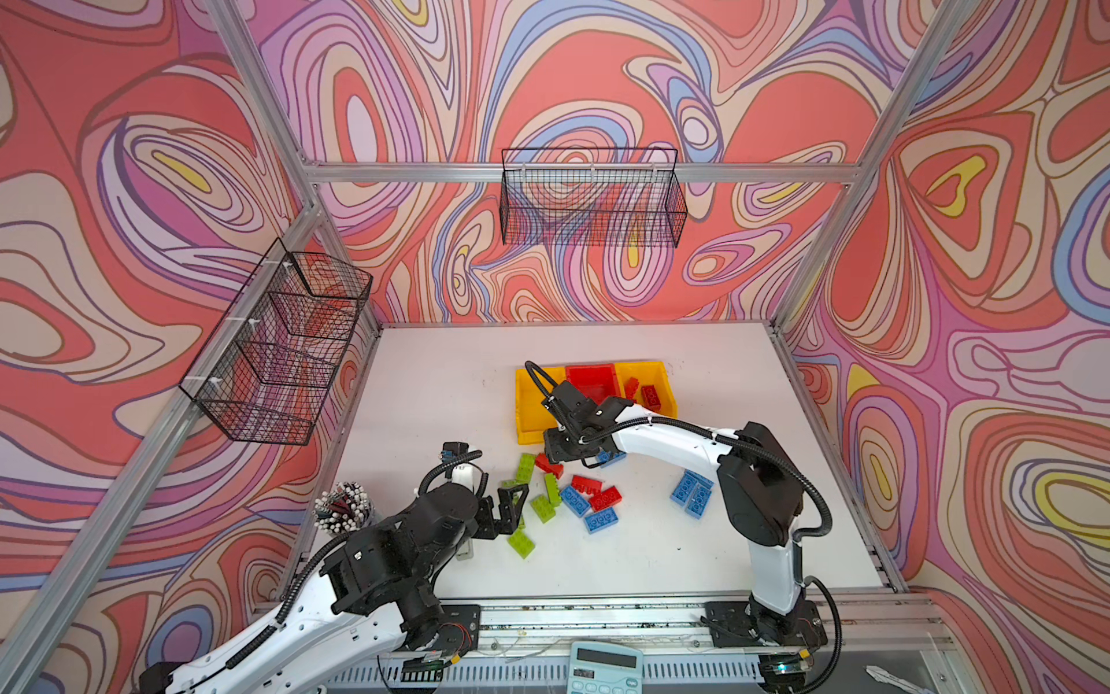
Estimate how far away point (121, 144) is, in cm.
55.3
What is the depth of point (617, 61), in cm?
80.4
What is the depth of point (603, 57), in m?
0.799
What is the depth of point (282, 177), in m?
0.879
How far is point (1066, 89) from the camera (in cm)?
56.4
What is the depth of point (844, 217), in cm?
100.2
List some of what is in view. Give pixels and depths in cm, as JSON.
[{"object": "blue lego brick", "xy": [684, 488], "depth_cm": 90.0}, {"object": "blue lego brick", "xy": [697, 504], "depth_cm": 88.3}]
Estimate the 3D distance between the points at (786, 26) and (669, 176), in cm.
30.7
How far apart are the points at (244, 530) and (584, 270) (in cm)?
93.5
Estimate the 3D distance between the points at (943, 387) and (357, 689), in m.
1.110
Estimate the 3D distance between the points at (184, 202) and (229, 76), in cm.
27.8
